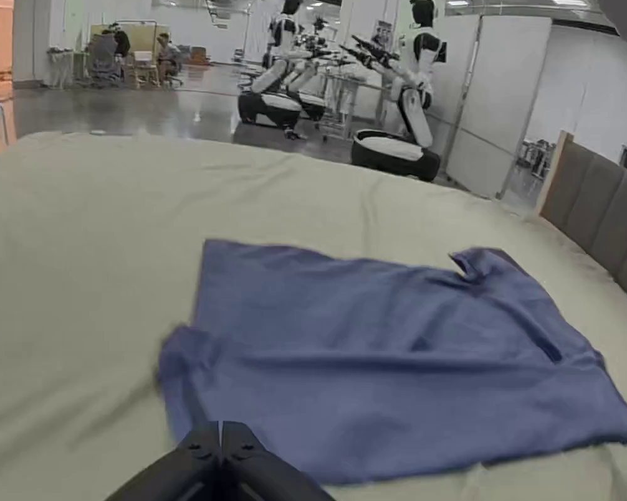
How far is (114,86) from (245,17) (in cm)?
332.8

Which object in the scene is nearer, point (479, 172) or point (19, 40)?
point (479, 172)

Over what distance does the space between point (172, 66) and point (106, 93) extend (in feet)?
6.446

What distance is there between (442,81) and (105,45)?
567.6 centimetres

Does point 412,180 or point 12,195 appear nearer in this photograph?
point 12,195

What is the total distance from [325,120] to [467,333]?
5083mm

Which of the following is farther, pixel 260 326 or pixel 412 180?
pixel 412 180

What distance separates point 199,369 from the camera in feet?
0.943

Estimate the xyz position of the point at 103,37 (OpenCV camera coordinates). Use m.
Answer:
(-3.553, -4.089, 4.956)

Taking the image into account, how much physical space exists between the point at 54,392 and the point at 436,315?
461 mm

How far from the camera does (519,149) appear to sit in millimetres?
2623

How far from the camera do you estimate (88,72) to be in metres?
5.271

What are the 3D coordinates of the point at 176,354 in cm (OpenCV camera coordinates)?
(-12.2, 9.5, 29.3)

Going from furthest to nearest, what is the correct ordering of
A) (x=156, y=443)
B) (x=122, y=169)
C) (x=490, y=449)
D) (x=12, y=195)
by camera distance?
(x=122, y=169), (x=12, y=195), (x=490, y=449), (x=156, y=443)

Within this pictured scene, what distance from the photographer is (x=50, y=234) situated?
15.92 inches

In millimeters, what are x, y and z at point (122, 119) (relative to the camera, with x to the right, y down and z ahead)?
(-2059, -1538, 3400)

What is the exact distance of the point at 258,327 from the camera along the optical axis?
1.176 ft

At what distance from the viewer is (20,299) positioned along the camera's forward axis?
28.4 centimetres

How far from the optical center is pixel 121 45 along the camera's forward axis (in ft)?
17.849

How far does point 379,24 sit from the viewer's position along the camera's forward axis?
5248 mm

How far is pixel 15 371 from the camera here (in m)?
0.215

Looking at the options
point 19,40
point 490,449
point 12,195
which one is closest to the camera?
point 490,449

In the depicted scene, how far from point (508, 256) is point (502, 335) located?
34.2 centimetres
